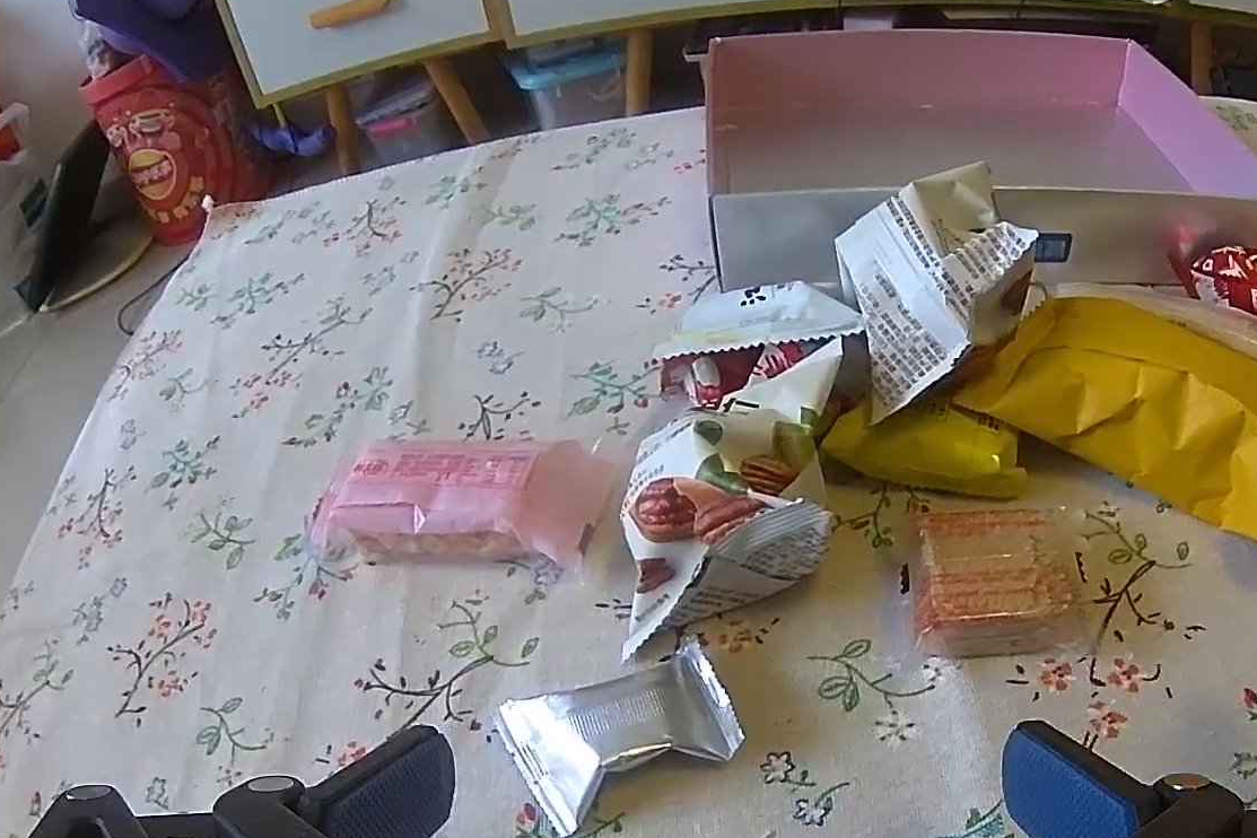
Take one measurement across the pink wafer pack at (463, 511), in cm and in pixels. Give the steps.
Real span ~ 3.8 cm
Edges: (462, 558), (465, 440)
Span in the image = sqrt((465 - 462)**2 + (558 - 440)**2) = 118 px
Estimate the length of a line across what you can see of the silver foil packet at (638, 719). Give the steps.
Real span ~ 5.8 cm
Edges: (523, 775), (719, 681)
Span in the image = sqrt((719 - 523)**2 + (775 - 681)**2) = 217 px
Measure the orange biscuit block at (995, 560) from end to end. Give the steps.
Real span ~ 3.9 cm
Edges: (993, 510), (999, 654)
Span in the image = sqrt((999 - 993)**2 + (654 - 510)**2) = 144 px
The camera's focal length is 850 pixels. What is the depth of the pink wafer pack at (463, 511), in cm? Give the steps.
Distance from the camera = focal length * real span / span in the image = 850 * 3.8 / 118 = 27.4 cm
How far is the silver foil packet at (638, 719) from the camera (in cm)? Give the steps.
Distance from the camera = focal length * real span / span in the image = 850 * 5.8 / 217 = 22.7 cm
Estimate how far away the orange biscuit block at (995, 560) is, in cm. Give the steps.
Distance from the camera = focal length * real span / span in the image = 850 * 3.9 / 144 = 23.0 cm
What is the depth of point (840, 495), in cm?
26.6
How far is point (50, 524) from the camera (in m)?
0.309
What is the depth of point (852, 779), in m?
0.208
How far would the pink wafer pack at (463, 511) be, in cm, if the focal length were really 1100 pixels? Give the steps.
Distance from the camera = focal length * real span / span in the image = 1100 * 3.8 / 118 = 35.4 cm
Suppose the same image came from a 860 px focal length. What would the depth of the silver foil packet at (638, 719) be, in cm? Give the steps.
Distance from the camera = focal length * real span / span in the image = 860 * 5.8 / 217 = 23.0 cm
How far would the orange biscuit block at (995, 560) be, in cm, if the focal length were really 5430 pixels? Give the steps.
Distance from the camera = focal length * real span / span in the image = 5430 * 3.9 / 144 = 147.1 cm
